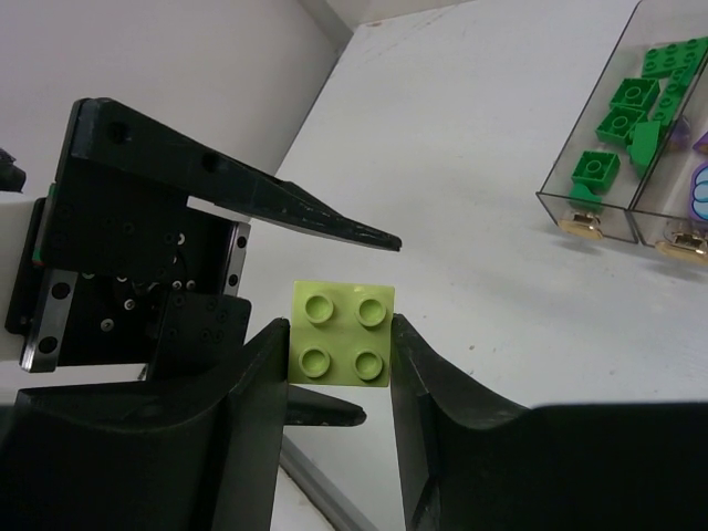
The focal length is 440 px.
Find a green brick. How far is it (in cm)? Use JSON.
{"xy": [340, 326], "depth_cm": 13.5}
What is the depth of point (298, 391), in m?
0.181
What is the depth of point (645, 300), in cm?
36.9
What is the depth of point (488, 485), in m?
0.048
